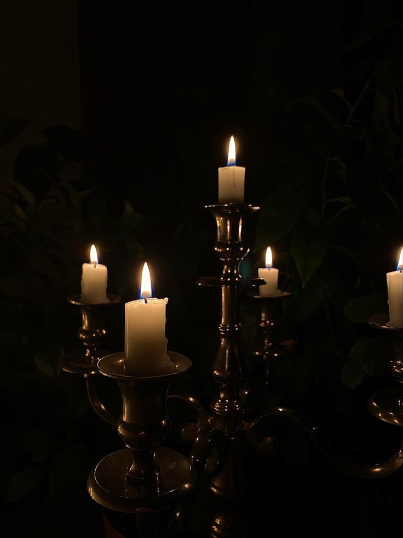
Prompt: Distance of the tall white candle at column 145, row 331 relative to the point at column 398, row 289? Tell me briefly.
Response: Close to 157 millimetres.

Prompt: Would you say the tall white candle at column 145, row 331 lies more than 880 millimetres from where the camera is? Reply YES or NO.
Response: NO

Prompt: i need the depth for the round metal base at column 142, row 495
Tell me briefly.
Response: 367 millimetres or so.

Prompt: Estimate depth: the point at column 129, row 428. Tell me briefly.
Response: Its depth is about 377 millimetres.

Prompt: need distance the round metal base at column 142, row 495 to the point at column 129, row 428
Tell me briefly.
Response: Somewhere around 35 millimetres.

